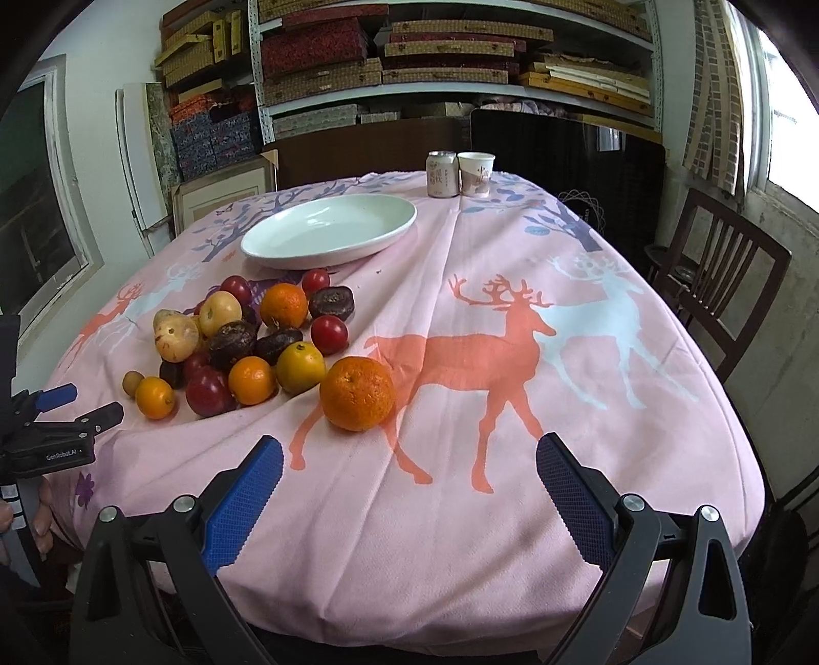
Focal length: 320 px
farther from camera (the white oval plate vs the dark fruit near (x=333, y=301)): The white oval plate
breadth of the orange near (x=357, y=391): 1.8 inches
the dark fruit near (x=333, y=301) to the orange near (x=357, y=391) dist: 5.1 inches
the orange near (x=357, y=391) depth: 7.0 inches
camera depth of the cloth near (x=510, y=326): 10.3 inches
